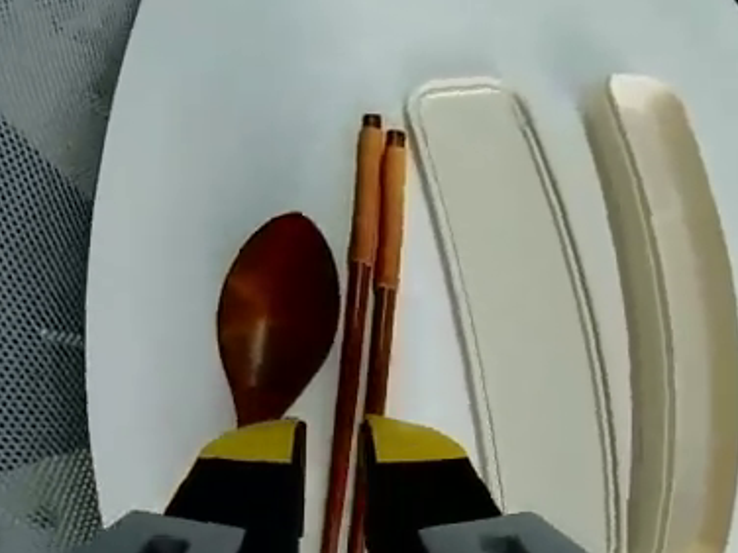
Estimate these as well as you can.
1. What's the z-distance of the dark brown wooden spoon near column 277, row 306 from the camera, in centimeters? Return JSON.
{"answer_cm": 13.1}
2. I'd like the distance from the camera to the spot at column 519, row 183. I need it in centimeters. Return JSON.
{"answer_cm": 15.9}
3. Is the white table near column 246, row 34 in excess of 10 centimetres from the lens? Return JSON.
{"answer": true}
